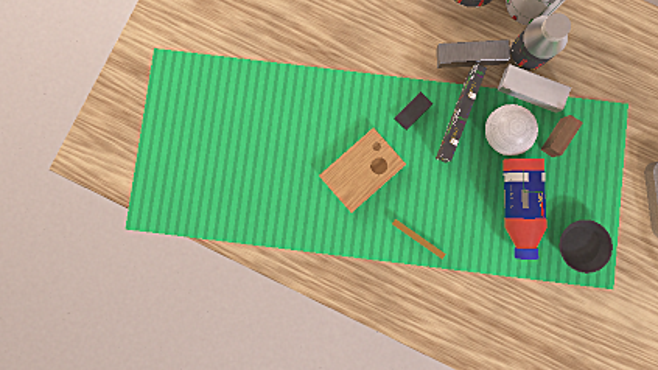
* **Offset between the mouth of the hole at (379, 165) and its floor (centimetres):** 1.0 centimeters
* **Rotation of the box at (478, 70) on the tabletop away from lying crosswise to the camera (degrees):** 68°
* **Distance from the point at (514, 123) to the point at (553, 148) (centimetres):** 7.0 centimeters
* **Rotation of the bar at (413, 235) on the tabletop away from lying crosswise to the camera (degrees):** 35°
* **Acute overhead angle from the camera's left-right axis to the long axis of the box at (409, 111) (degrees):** 45°
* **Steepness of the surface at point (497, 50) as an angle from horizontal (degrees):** 1°
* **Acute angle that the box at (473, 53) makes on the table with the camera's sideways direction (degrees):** 3°
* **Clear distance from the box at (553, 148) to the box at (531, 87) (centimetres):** 1.0 centimeters
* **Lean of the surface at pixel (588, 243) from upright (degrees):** 89°
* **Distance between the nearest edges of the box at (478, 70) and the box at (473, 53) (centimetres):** 0.9 centimeters
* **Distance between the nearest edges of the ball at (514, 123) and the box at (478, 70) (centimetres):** 2.7 centimeters
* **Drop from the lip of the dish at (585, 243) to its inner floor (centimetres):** 1.7 centimeters
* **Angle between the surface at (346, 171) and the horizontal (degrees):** 0°
